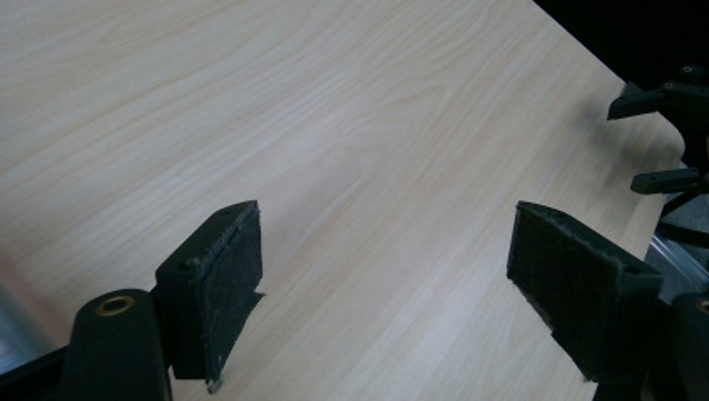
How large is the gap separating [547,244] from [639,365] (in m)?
0.028

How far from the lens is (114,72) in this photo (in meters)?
0.242

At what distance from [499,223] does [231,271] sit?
25.6cm

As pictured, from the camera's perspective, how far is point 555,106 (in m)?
0.375

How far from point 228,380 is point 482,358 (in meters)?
0.161

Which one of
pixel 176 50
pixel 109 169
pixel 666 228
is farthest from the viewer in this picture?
pixel 666 228

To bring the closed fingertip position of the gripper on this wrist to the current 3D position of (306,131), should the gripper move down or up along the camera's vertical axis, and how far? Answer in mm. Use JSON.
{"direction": "up", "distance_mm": 59}

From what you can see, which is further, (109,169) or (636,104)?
(636,104)

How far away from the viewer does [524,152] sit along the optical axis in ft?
1.092

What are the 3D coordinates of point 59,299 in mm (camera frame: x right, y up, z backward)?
(-154, -52, -188)

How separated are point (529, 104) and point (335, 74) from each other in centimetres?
20.2

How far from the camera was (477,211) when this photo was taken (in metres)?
0.290

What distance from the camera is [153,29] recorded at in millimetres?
262

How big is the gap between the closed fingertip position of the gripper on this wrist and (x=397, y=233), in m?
0.149

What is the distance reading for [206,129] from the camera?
246 millimetres

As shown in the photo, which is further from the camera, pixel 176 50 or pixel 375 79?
pixel 375 79

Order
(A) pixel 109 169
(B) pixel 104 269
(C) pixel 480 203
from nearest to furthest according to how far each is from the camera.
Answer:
(B) pixel 104 269, (A) pixel 109 169, (C) pixel 480 203

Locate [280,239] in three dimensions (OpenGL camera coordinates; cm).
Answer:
(-4.8, -2.5, -23.3)

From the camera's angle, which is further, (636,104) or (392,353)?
(636,104)

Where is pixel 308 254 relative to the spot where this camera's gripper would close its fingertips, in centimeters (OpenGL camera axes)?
(-3.9, -2.7, -12.1)

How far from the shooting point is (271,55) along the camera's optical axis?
0.285 metres

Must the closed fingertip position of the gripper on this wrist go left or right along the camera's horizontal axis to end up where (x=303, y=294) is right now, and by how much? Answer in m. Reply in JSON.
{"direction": "left", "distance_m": 0.041}

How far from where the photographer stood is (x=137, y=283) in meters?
0.201

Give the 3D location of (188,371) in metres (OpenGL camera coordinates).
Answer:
(-0.032, -0.033, -0.069)

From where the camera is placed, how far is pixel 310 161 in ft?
0.856

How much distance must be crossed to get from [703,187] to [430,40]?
0.259m

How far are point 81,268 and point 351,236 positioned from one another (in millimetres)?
157
